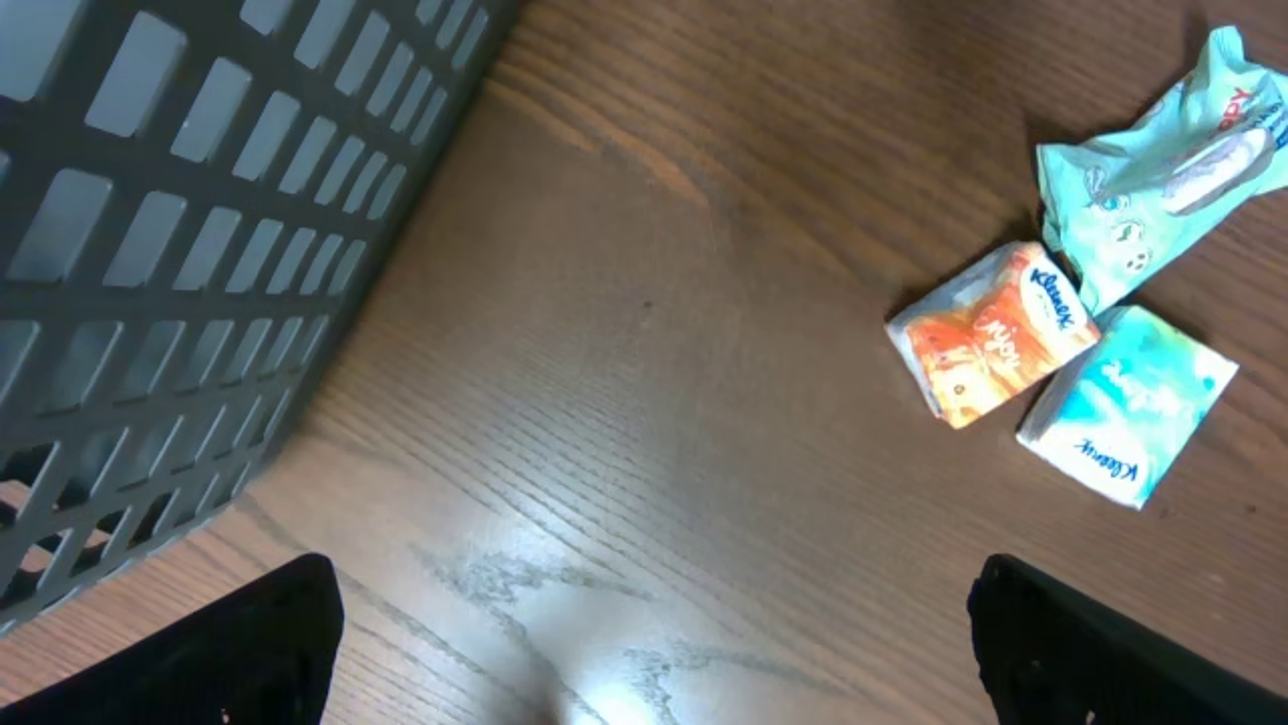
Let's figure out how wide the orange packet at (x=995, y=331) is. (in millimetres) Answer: Around 73 mm, I'd say.
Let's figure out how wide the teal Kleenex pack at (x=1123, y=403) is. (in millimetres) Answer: Around 54 mm, I'd say.
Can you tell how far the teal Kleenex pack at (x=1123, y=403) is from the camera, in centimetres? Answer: About 27.2 cm from the camera.
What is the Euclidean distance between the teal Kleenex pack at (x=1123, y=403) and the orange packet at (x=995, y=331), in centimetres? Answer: My estimate is 6.3 cm.
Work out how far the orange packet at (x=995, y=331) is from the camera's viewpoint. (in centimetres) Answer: 27.2 cm.
